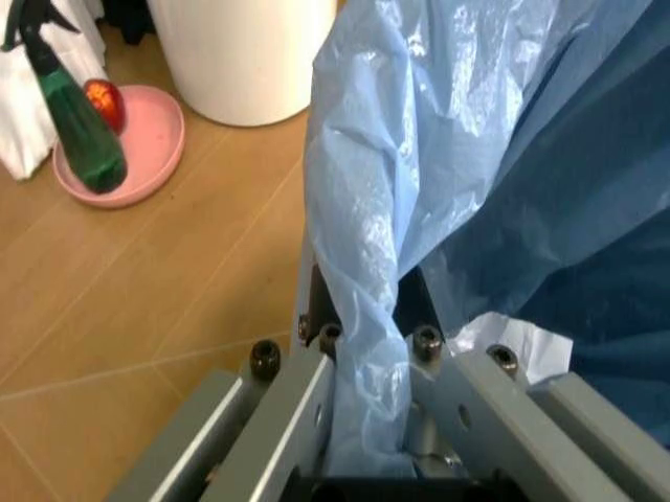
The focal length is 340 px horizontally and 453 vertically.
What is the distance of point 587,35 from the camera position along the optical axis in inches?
5.62

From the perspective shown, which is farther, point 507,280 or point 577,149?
point 507,280

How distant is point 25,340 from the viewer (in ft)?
1.537

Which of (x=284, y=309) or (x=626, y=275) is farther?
(x=284, y=309)

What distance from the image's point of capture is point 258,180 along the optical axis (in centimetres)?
60.4

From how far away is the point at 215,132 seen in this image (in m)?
0.642

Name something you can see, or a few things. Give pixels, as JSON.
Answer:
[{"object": "blue bag liner", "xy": [366, 314]}]

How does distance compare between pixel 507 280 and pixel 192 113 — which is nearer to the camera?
pixel 507 280

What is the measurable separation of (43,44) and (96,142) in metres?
0.114

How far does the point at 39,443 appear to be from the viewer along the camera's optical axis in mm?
420

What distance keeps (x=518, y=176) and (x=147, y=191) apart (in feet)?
1.816

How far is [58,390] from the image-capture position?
446 mm

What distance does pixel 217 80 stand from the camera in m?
0.585

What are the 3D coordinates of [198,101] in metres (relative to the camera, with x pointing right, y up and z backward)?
(-0.253, 0.213, -0.635)

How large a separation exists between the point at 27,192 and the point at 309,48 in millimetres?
510

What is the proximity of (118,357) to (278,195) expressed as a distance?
0.303 meters

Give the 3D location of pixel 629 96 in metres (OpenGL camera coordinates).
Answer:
(0.137, 0.054, -0.156)

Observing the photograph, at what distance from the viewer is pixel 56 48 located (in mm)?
512
